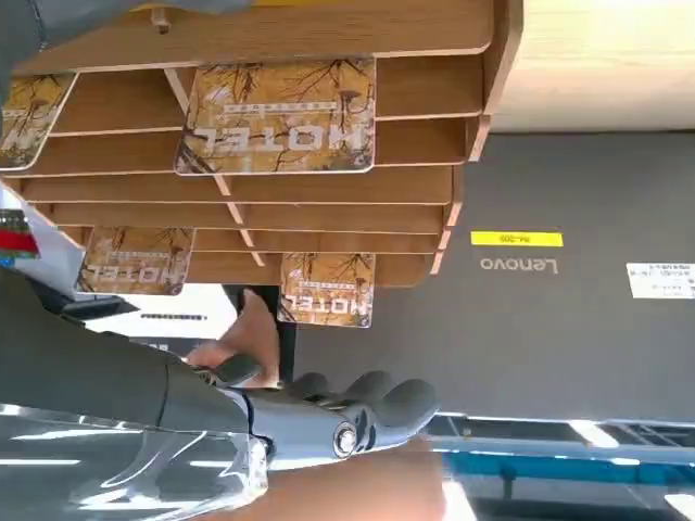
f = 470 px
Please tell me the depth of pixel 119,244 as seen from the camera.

10.2 inches.

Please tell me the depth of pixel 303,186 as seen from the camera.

8.4 inches.

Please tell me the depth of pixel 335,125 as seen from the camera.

5.0 inches.

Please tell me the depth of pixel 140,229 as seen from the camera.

10.3 inches.

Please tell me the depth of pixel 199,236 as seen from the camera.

10.5 inches.

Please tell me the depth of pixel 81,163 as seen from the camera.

7.8 inches.

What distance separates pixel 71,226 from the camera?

10.1 inches.

